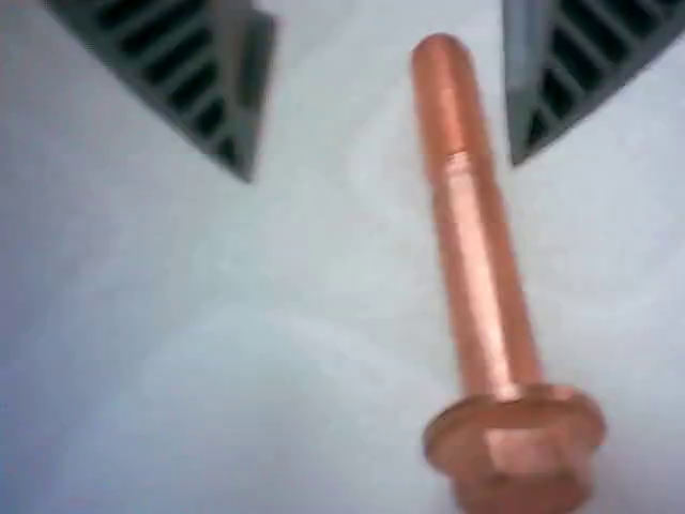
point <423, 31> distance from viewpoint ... 12.0 cm
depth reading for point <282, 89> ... 13.2 cm
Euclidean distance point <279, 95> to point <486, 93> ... 5.4 cm
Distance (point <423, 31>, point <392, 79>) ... 1.3 cm
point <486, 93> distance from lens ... 12.5 cm
